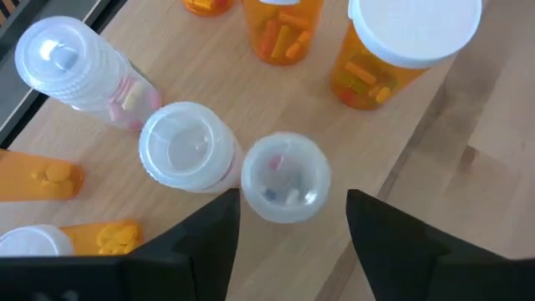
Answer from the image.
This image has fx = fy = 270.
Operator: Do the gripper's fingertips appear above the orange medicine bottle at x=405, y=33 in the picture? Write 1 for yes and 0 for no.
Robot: 0
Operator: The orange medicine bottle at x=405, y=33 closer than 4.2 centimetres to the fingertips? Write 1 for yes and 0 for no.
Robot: 0
